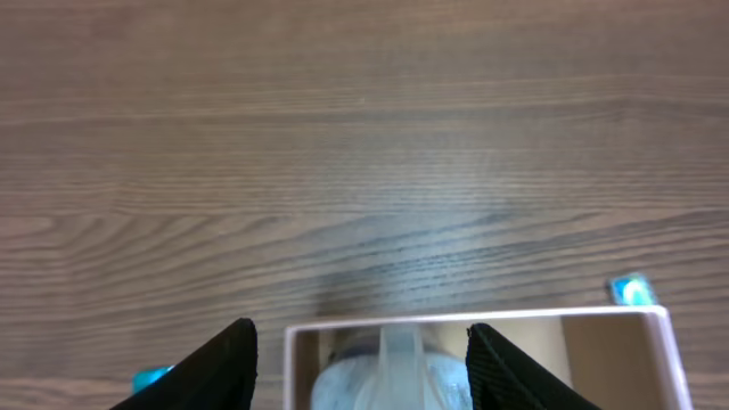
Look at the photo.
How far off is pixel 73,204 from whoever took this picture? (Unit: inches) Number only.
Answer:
12.1
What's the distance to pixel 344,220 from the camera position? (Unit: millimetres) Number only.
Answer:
300
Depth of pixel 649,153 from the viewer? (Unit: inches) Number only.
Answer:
12.2
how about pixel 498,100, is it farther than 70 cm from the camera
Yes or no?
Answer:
no
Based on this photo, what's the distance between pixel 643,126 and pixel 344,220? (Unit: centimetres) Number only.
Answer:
26.8
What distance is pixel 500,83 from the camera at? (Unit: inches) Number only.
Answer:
12.9
